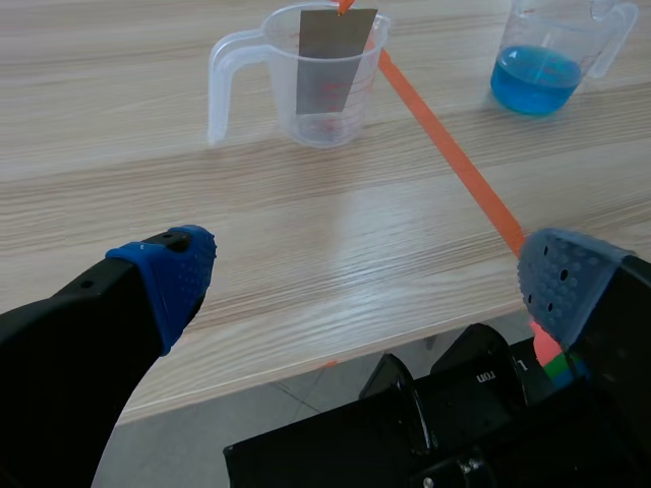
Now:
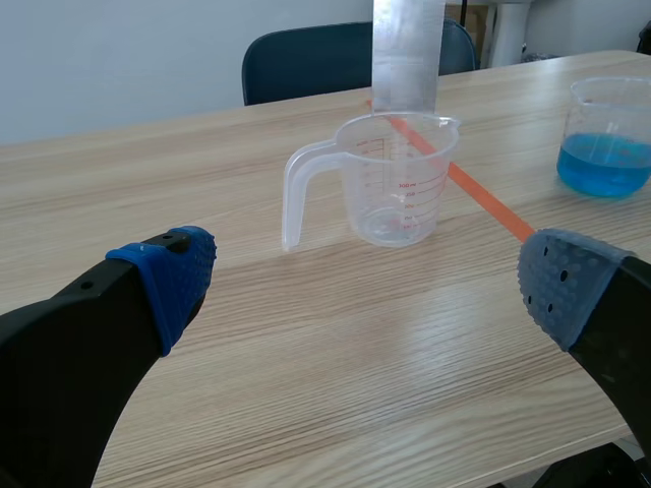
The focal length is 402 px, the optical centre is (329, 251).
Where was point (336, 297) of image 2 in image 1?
[258, 193]
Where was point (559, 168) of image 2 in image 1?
[492, 81]
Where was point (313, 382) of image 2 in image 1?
[229, 269]
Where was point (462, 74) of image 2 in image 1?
out of view
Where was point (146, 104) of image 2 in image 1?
out of view
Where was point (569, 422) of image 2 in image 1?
[442, 308]
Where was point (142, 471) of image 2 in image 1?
hidden
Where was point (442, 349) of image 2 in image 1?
[350, 245]
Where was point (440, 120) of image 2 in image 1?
[375, 18]
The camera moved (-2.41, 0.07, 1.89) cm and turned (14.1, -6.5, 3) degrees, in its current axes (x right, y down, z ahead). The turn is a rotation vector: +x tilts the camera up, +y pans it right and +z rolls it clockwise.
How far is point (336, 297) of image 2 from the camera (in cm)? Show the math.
Same point in image 1: (258, 193)
Lens distortion: small
Without the rotation = (258, 193) rotated by (-14.1, 6.5, -3) degrees = (304, 295)
Shift in x = 304 - 336 = -32 px
Pixels from centre = 304 - 329 = -25 px
Depth = (focal length * move right - pixels from centre * move ahead) / shift = (402 * (-2.41) - (-25) * 1.89) / (-32) = (-968.82 - (-47.25)) / (-32) = -921.57 / (-32) = 28.8 cm
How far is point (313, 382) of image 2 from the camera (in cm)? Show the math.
Same point in image 1: (229, 269)
Lens distortion: small
Without the rotation = (229, 269) rotated by (-14.1, 6.5, -3) degrees = (277, 374)
Shift in x = 277 - 313 = -36 px
Pixels from centre = 277 - 329 = -52 px
Depth = (focal length * move right - pixels from centre * move ahead) / shift = (402 * (-2.41) - (-52) * 1.89) / (-36) = (-968.82 - (-98.28)) / (-36) = -870.54 / (-36) = 24.2 cm
